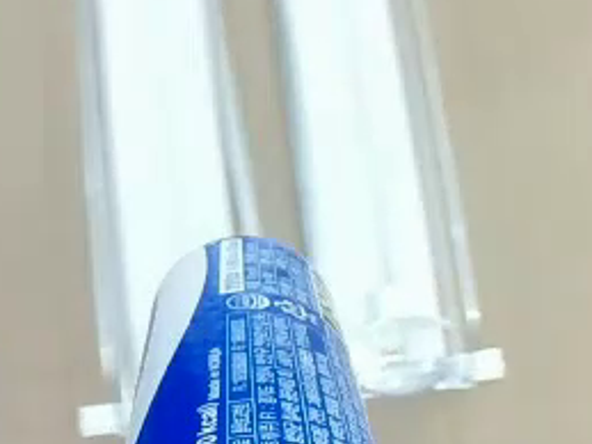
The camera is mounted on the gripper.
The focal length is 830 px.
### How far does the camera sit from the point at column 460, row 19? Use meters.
Depth: 0.518 m.

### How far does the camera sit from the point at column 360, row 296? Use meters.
Depth: 0.478 m.

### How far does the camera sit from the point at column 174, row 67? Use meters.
Depth: 0.501 m.

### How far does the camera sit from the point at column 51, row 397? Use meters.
Depth: 0.469 m.

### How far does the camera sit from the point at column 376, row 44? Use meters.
Depth: 0.508 m.

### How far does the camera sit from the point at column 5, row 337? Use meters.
Depth: 0.475 m.

